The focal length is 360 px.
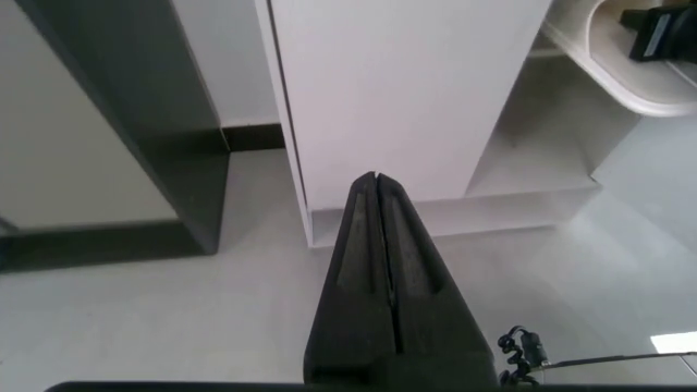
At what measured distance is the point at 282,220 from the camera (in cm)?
61.9

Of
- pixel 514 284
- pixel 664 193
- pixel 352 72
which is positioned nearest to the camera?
pixel 352 72

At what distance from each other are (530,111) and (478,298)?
31.8 centimetres

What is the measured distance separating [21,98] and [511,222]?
0.65 m

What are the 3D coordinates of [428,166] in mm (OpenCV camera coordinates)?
(99, -43, 437)

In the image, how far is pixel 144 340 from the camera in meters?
0.52

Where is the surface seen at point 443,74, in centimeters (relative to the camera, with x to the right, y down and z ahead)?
(9.0, -11.8, 33.1)

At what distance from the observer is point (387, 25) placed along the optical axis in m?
0.29

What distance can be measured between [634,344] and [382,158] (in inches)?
18.62

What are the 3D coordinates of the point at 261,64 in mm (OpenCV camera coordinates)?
(-137, -218, 566)

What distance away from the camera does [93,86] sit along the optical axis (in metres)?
0.31

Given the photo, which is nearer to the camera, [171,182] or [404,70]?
[404,70]

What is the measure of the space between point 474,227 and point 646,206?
227 mm

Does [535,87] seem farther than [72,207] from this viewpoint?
Yes

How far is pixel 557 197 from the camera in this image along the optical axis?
0.60 meters

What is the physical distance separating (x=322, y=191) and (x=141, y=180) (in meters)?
0.22

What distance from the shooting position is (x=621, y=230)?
0.62 meters

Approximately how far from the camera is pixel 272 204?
636mm

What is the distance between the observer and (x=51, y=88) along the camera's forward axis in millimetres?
308

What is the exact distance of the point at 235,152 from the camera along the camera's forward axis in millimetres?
696

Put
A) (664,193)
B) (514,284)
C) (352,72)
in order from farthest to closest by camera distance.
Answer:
(514,284) > (664,193) > (352,72)

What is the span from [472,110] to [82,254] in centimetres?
59.7
